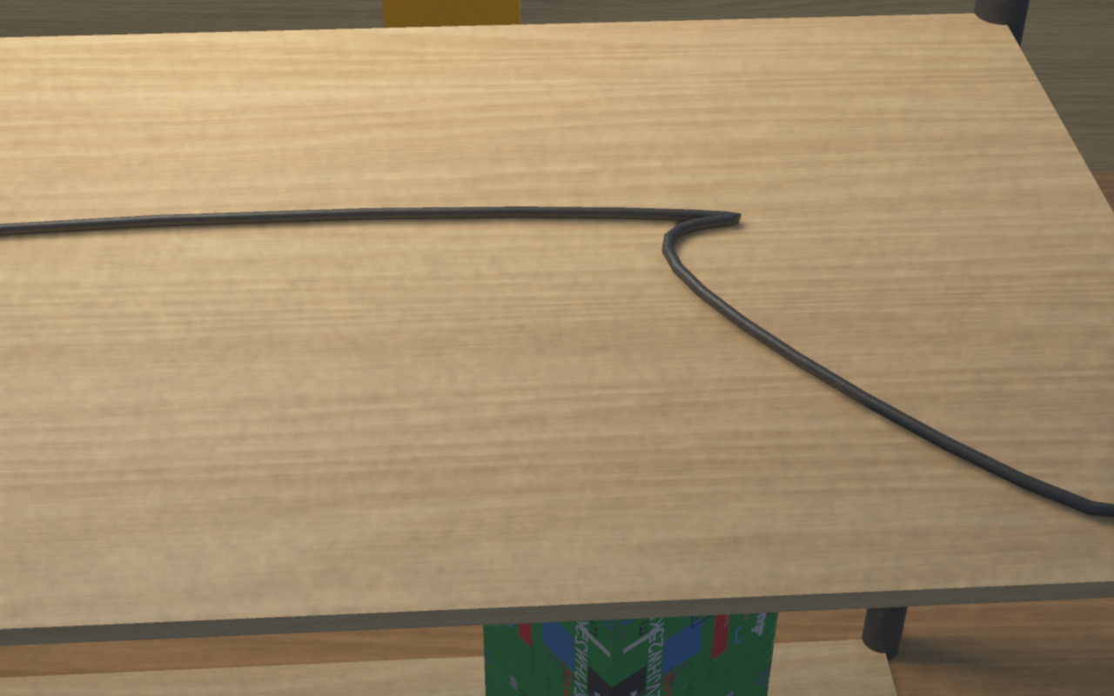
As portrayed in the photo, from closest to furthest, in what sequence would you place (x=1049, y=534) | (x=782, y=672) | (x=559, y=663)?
(x=1049, y=534), (x=559, y=663), (x=782, y=672)

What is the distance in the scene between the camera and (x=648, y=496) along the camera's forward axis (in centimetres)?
35.9

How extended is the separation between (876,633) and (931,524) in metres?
0.37

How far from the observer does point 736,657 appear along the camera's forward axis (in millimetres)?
570

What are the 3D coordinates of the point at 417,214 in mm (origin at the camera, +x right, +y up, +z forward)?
(-36, 35, 437)

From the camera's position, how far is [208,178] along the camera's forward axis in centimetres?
45.4

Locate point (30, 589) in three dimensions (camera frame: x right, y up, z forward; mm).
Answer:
(-106, -49, 337)

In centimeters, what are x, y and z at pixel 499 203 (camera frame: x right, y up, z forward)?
(-1.5, 3.9, 44.5)

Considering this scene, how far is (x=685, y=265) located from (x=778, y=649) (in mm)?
330

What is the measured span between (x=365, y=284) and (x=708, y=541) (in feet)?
0.39

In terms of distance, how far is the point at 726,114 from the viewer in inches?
18.95

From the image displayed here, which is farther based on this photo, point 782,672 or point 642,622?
point 782,672

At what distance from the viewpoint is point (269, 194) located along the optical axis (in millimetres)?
448

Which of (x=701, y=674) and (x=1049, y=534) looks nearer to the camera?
(x=1049, y=534)

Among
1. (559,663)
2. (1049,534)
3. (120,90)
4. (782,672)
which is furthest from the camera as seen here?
(782,672)

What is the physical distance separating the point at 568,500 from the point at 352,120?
0.546 ft

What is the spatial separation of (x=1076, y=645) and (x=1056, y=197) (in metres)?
0.33

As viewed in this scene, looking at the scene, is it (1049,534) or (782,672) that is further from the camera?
(782,672)

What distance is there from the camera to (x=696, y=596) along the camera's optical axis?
0.34 m

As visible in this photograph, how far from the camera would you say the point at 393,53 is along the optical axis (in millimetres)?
508

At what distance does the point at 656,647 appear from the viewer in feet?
1.74

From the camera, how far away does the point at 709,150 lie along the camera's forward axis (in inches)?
18.35

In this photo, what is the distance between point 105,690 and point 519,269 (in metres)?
0.36
